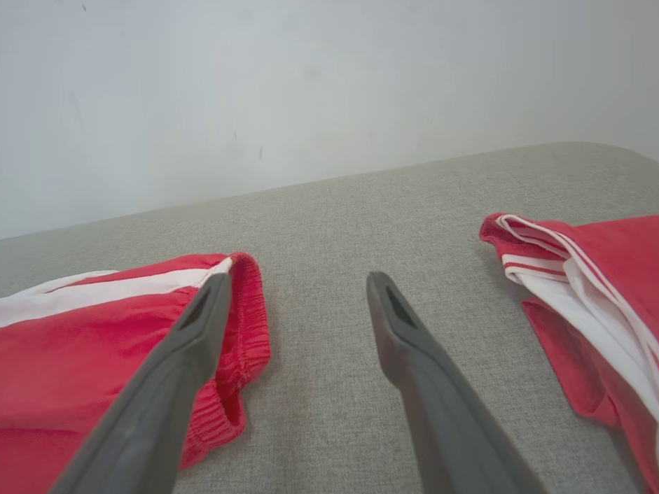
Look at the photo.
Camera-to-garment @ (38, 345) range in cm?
~20.9cm.
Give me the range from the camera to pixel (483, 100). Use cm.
~49.4cm.
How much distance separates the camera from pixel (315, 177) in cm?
~55.6cm.
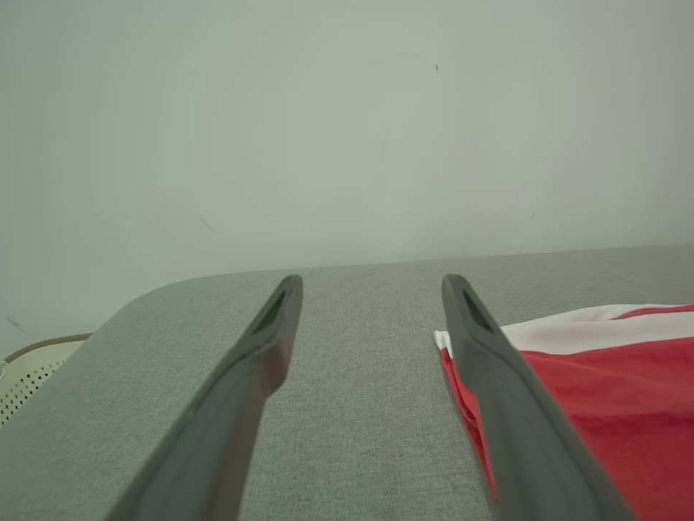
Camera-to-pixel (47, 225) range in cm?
~61.3cm.
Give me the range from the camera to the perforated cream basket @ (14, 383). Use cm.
~64.1cm.
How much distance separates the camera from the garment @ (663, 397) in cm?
~19.5cm.
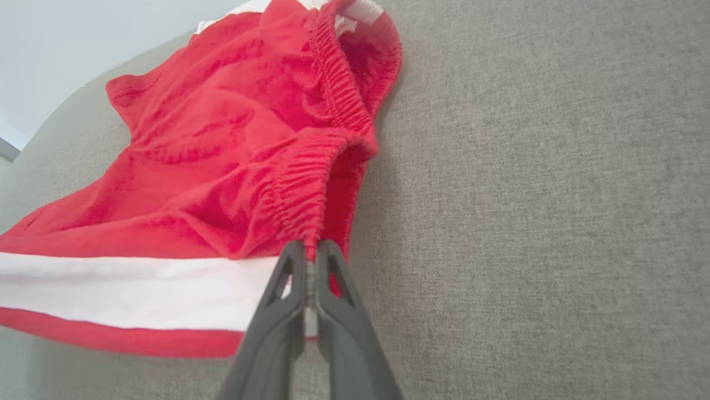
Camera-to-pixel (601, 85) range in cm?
~15.5cm.
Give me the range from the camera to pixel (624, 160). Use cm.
~13.8cm.
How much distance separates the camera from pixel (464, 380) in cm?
~12.7cm.
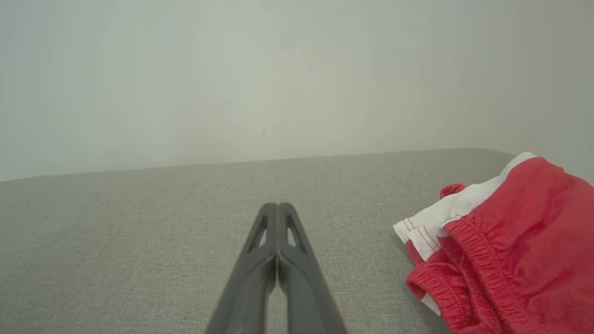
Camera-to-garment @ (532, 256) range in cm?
~18.1cm.
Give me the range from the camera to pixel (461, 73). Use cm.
~54.1cm.
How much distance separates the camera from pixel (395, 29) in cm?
~51.1cm.
